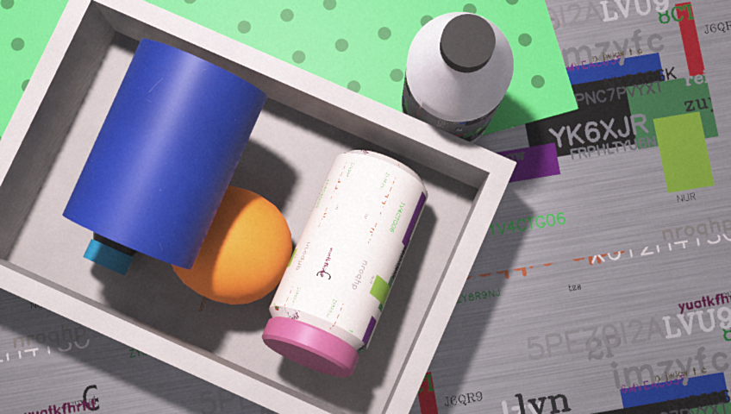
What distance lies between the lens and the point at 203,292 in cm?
72.3

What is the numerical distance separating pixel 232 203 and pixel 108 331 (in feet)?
0.36

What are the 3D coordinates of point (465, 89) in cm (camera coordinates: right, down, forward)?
(5.7, -6.7, 65.8)

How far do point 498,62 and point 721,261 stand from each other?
241 mm

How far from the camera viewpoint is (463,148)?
0.72 meters

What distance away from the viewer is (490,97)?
671 mm

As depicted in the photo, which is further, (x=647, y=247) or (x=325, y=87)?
(x=647, y=247)

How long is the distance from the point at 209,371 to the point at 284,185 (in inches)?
5.89

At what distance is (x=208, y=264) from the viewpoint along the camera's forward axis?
70.5 centimetres

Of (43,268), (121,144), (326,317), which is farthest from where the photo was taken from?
(43,268)

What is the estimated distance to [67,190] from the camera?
78.7cm

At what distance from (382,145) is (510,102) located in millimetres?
95

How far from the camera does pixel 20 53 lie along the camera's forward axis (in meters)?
0.80

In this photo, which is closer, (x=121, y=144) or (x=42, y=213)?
(x=121, y=144)

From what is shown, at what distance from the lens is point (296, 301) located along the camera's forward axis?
0.70 m

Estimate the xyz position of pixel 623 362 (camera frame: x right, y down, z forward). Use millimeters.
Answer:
(174, 105, 777)

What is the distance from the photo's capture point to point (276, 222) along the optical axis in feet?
2.37
